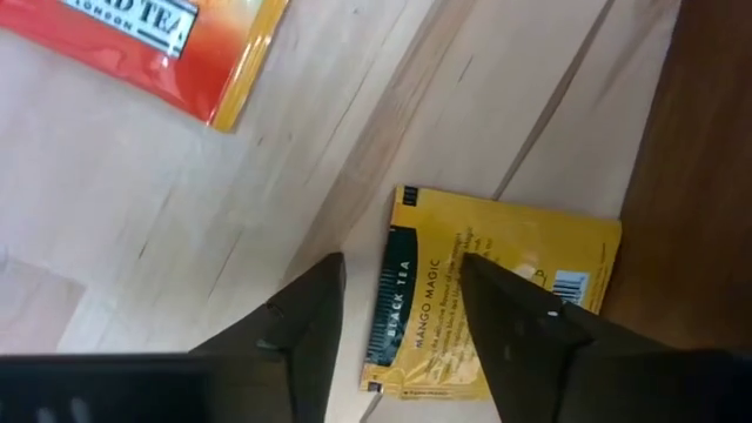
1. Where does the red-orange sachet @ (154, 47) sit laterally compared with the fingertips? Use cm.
left by 6.0 cm
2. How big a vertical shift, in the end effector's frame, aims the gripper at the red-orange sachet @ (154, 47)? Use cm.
up by 6.0 cm
